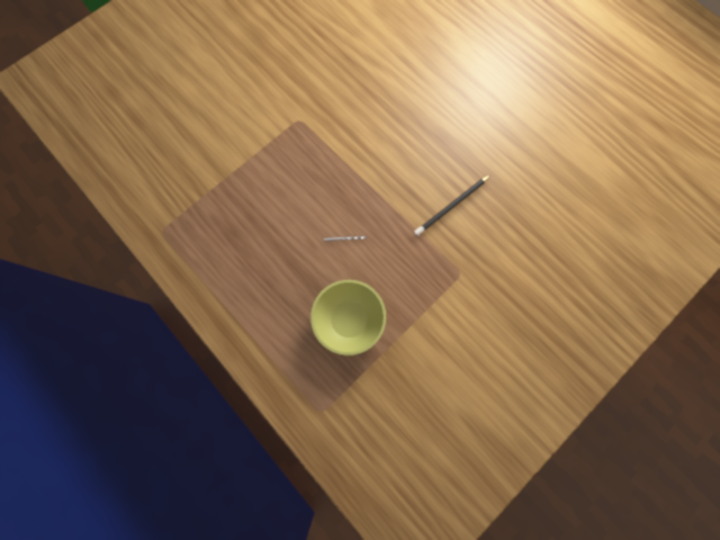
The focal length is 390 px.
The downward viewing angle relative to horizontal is 76°.
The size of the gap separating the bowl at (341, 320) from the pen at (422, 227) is 99 millimetres.
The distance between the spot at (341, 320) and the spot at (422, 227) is 159 millimetres.
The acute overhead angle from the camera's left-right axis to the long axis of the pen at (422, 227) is 39°.
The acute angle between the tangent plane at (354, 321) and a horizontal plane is 0°.
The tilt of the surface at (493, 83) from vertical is 90°.
